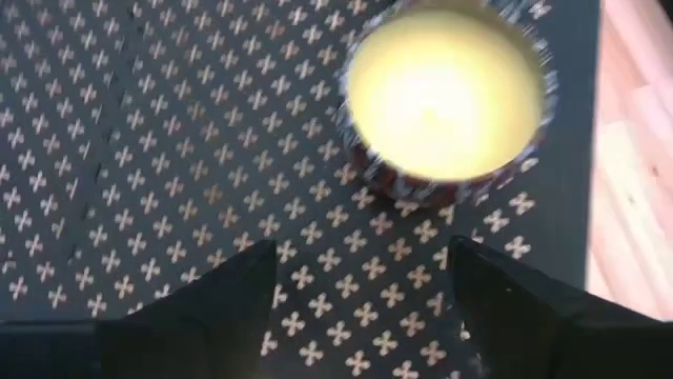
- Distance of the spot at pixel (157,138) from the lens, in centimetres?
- roughly 13.6 centimetres
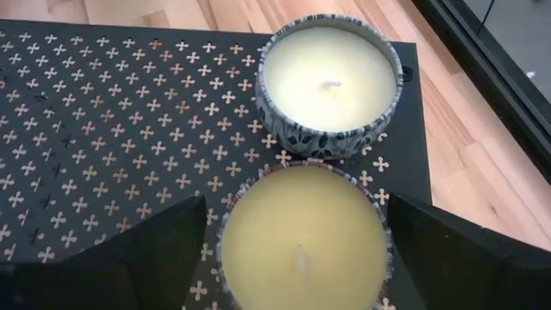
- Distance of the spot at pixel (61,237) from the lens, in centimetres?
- roughly 12.9 centimetres
